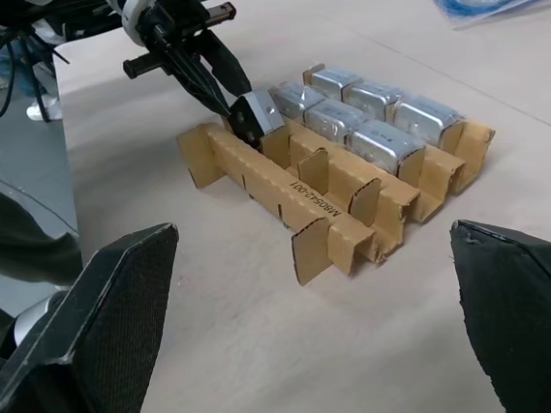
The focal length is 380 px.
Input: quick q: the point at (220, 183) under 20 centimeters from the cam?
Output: No.
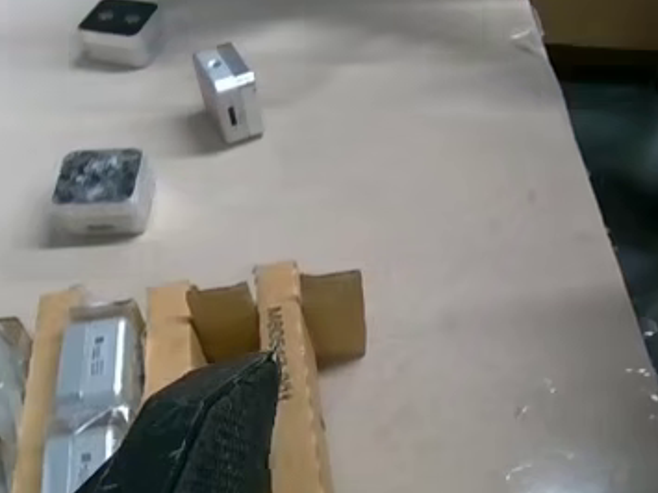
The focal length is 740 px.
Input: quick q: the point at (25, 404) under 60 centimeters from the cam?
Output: Yes.
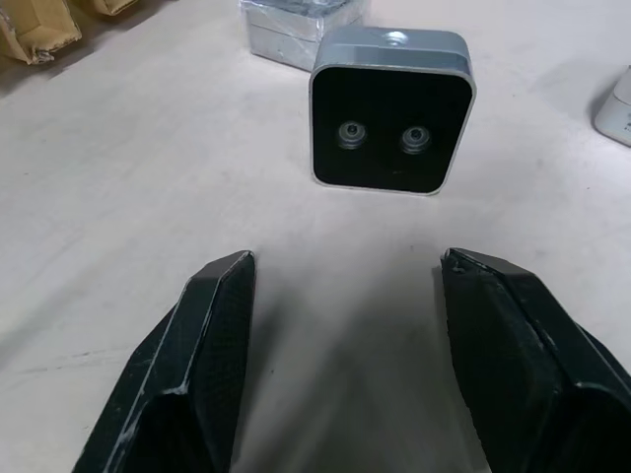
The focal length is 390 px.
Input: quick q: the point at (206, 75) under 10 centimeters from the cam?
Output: No.
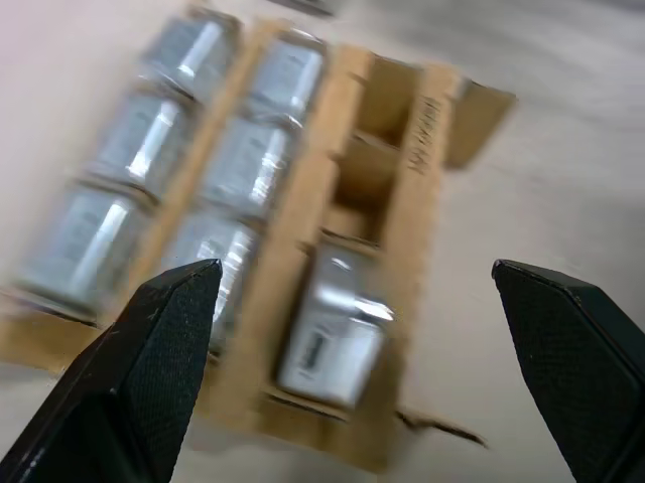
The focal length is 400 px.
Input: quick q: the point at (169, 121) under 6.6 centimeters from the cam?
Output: No.
